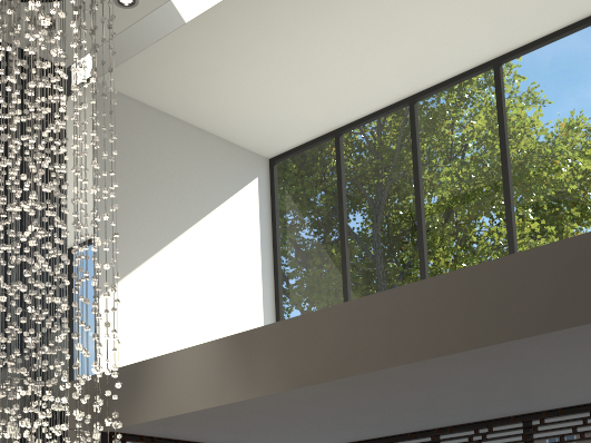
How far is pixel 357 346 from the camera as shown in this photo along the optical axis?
616cm

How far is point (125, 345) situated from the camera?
8.19 m

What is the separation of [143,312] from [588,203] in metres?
3.80

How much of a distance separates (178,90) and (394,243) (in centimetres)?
240

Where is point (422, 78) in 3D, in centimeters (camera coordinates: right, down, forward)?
(112, -123, 917)

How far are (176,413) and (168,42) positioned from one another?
10.3ft

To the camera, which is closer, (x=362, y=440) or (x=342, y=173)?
(x=362, y=440)

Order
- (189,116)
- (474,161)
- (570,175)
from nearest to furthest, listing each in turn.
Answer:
(570,175) → (474,161) → (189,116)

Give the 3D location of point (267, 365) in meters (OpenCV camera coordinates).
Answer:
(-0.19, 0.99, 6.63)

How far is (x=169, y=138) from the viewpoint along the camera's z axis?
9.38 m

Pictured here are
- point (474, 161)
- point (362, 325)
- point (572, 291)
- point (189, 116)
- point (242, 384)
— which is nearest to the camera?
point (572, 291)

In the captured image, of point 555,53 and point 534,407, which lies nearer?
point 534,407

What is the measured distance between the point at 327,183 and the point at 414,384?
3.76 metres

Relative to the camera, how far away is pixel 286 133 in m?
9.97

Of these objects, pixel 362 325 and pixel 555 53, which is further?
pixel 555 53

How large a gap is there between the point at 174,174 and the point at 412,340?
403 centimetres

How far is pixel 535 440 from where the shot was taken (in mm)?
7602

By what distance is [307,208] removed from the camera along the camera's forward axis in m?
9.98

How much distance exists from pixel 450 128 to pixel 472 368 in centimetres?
346

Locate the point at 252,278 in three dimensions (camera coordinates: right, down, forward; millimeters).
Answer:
(-434, 573, 9732)

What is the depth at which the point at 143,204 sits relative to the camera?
29.0 feet

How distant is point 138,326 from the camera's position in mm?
8371

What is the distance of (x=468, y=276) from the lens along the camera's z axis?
577 cm
